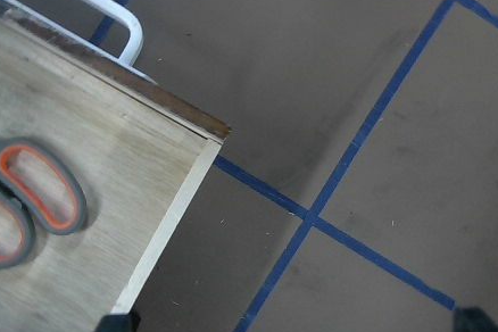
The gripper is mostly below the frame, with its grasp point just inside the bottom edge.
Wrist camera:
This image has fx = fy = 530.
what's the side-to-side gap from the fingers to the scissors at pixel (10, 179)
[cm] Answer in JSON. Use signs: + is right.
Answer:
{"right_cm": -16.5}
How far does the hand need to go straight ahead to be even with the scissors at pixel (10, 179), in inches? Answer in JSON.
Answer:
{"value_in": 6.9}
